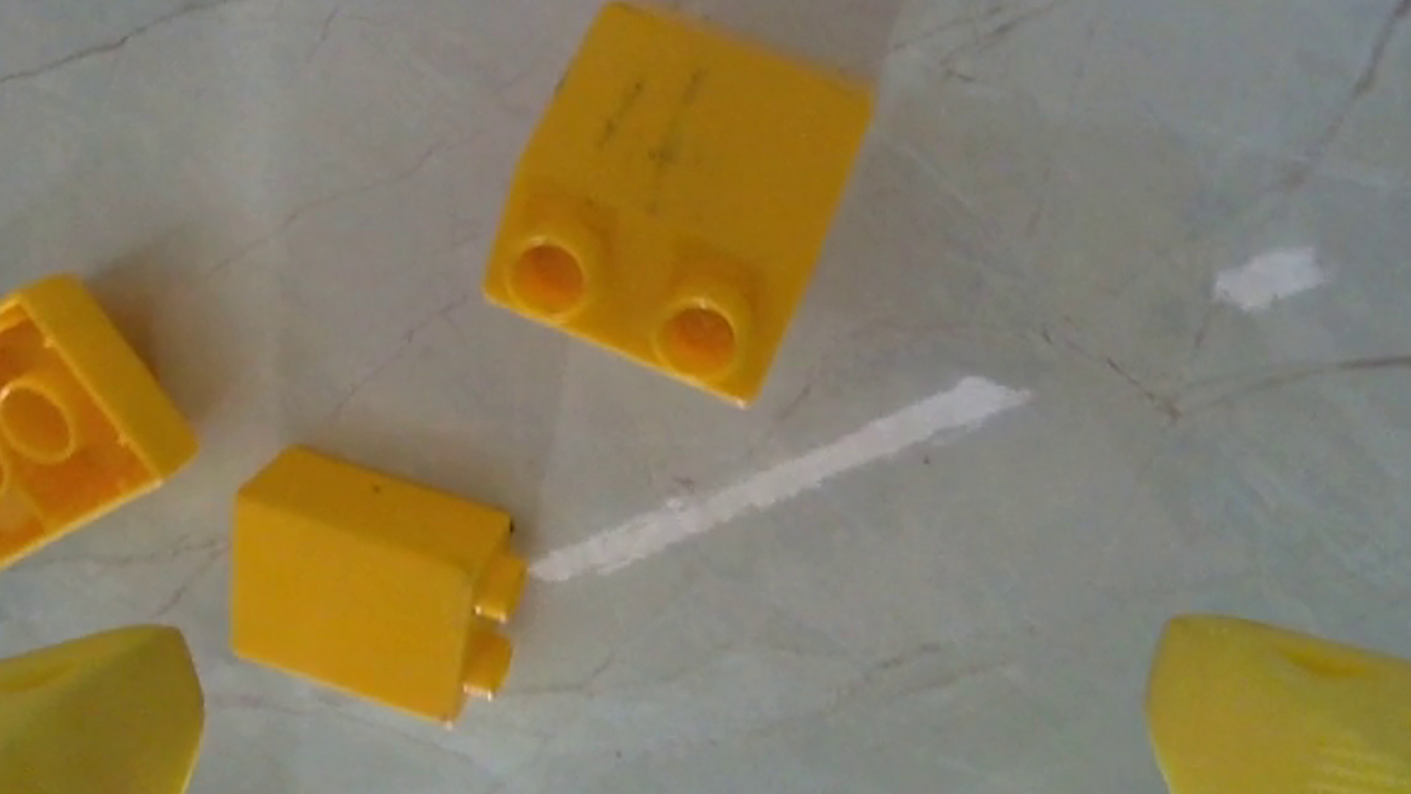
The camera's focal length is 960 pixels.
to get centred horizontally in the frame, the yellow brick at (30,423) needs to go right.
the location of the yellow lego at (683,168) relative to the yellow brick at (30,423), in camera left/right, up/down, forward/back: 9.1 cm to the right, 3.1 cm up and 3.5 cm back
